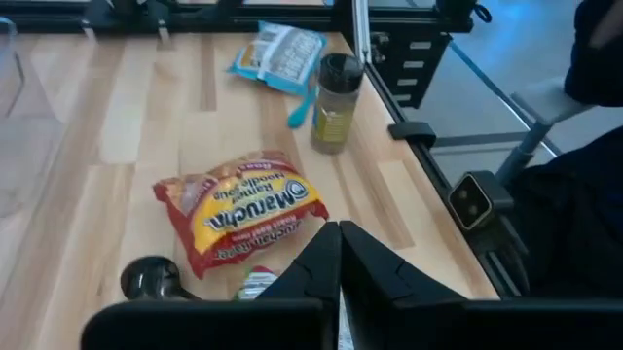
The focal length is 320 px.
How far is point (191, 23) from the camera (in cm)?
52.1
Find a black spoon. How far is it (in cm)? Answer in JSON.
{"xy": [150, 275], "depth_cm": 25.0}
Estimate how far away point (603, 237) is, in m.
0.494
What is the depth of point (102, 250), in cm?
26.9
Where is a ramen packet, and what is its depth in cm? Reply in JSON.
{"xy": [238, 205], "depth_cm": 25.6}
